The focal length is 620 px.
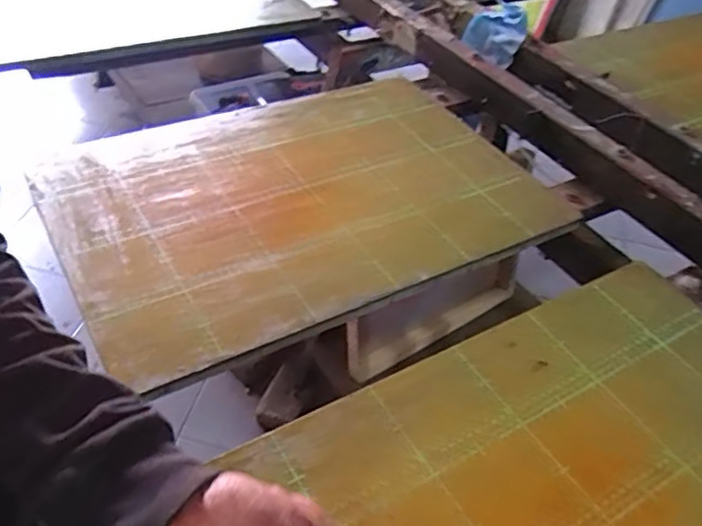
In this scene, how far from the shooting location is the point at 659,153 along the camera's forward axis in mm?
845

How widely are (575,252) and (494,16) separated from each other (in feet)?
1.495

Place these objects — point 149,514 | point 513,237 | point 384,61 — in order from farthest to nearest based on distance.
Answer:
point 384,61 → point 513,237 → point 149,514

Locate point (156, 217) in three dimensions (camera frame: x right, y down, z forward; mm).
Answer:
(-217, -50, 683)

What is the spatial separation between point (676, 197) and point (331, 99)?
0.463m

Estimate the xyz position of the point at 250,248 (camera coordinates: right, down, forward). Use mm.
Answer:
(-109, -16, 667)

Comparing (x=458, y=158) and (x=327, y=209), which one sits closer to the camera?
(x=327, y=209)

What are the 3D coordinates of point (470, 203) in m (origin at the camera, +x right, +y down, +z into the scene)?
(0.144, -0.072, 0.760)

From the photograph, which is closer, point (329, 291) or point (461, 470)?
point (461, 470)

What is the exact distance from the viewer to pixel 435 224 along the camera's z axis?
729mm

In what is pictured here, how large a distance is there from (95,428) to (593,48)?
108.7cm

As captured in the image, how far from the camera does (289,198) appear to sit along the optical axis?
728 millimetres

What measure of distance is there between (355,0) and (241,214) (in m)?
0.602

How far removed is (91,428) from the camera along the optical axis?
0.996ft

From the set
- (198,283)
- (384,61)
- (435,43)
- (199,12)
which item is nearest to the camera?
(198,283)

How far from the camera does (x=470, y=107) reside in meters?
0.986

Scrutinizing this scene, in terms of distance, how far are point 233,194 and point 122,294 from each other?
193mm

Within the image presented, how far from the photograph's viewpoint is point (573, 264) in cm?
83.7

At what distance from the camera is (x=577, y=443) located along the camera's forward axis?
0.545 metres

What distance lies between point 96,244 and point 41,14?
113.6cm

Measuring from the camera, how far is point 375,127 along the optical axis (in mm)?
852

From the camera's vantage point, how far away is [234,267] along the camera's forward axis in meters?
0.644

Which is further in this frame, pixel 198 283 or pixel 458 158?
pixel 458 158
